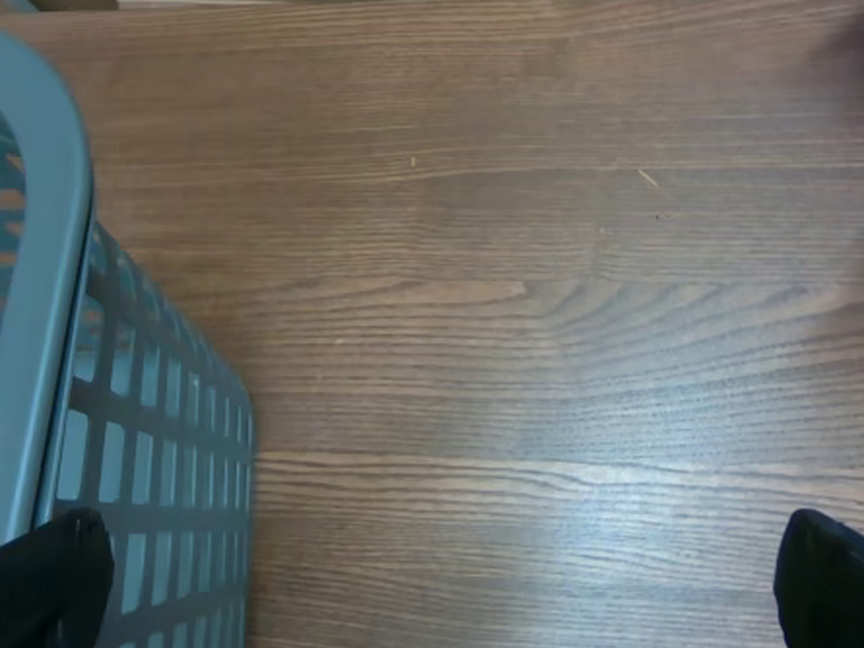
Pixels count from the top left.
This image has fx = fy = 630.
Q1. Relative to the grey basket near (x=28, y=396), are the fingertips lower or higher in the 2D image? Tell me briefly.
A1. The fingertips are lower in the 2D image.

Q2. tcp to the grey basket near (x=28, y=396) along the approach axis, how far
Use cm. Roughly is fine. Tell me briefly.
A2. 5 cm in the pointing direction.

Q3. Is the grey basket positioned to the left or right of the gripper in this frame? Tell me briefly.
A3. Left, as far as I can tell.

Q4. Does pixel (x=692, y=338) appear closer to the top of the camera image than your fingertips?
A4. Yes.

